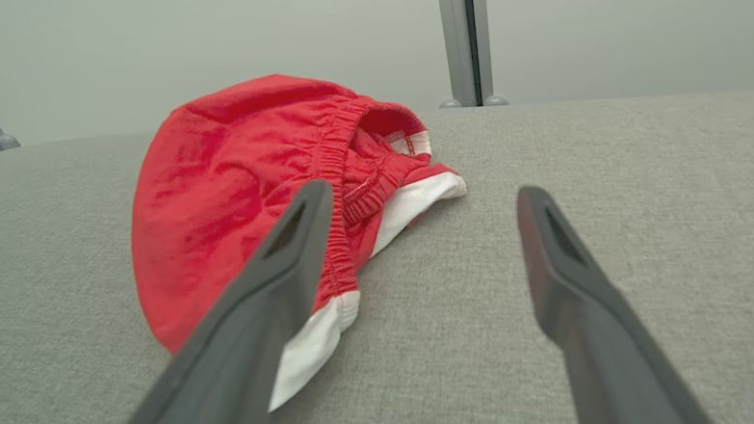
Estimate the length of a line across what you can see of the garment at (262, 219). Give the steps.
True size ≈ 16.4 cm
Edge pixels: (162, 342), (365, 96)
Size in pixels = √((365 - 162)² + (342 - 96)²) = 319 px
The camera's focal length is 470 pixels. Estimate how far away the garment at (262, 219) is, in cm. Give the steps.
Depth = focal length × true size / size in pixels = 470 × 16.4 / 319 = 24.2 cm
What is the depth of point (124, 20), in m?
0.77
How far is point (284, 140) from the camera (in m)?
0.25
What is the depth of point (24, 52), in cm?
84.3
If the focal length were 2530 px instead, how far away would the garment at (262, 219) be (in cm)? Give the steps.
Depth = focal length × true size / size in pixels = 2530 × 16.4 / 319 = 130.1 cm
